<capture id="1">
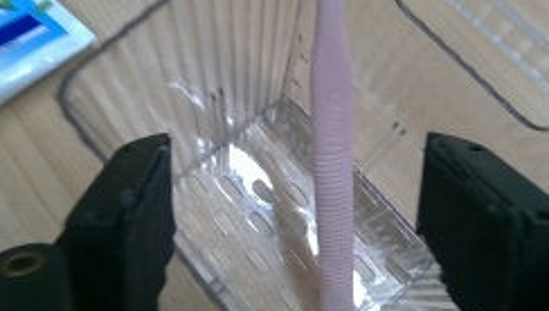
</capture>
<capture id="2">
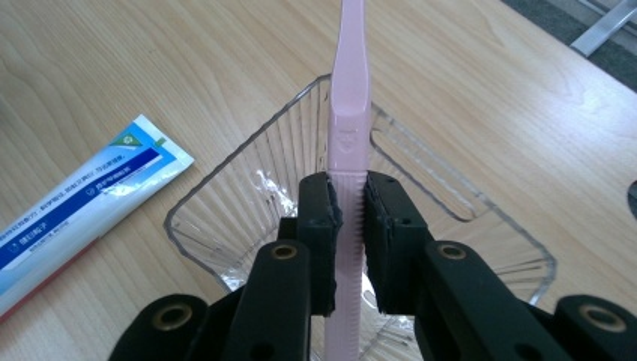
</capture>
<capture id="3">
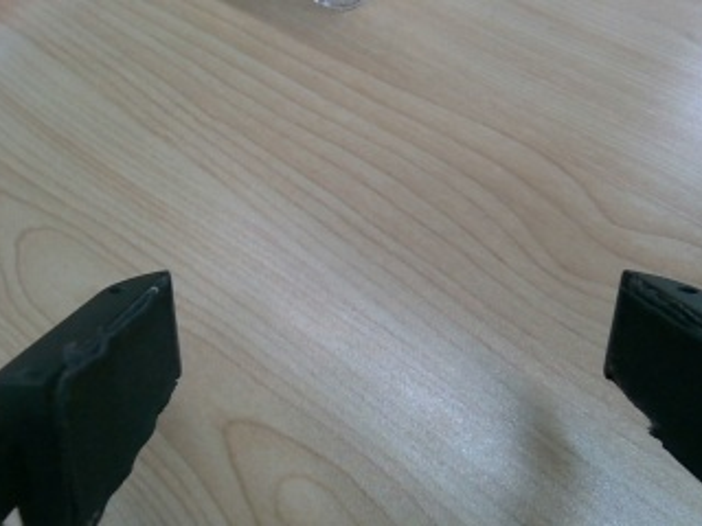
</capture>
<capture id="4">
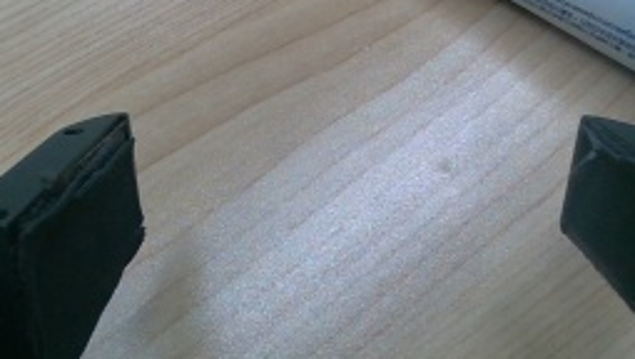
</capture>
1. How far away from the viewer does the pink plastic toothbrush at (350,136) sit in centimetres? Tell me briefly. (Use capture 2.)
Looks like 8.6 cm.
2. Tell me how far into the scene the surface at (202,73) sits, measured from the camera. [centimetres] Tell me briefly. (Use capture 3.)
About 19.9 cm from the camera.
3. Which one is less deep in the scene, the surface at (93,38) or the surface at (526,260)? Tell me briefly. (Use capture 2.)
Should be the surface at (526,260).
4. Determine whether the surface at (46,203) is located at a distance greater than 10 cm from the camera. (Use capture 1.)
Yes
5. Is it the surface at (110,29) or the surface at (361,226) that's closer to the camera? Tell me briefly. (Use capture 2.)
The surface at (361,226) is closest.
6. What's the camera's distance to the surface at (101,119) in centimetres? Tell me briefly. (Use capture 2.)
Looks like 25.4 cm.
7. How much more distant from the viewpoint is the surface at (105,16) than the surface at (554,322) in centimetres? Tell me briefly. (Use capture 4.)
3.6 cm more distance.
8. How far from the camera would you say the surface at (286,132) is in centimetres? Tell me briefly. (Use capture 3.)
17.8 cm.
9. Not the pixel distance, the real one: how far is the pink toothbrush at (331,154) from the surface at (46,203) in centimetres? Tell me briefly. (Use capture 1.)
They're about 12.9 cm apart.
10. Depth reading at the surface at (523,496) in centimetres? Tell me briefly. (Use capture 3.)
That's 11.1 cm.
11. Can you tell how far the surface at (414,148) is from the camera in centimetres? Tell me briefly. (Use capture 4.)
Its depth is about 13.1 cm.
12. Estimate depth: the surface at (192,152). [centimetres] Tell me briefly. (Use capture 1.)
20.0 cm from the camera.
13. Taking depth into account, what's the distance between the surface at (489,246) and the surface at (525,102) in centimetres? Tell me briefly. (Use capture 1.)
Estimated: 6.1 cm.
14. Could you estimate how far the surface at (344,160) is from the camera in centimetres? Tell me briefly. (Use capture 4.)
13.0 cm from the camera.
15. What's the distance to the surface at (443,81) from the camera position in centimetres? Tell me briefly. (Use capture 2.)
27.9 cm from the camera.
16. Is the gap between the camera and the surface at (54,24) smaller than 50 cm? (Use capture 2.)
Yes
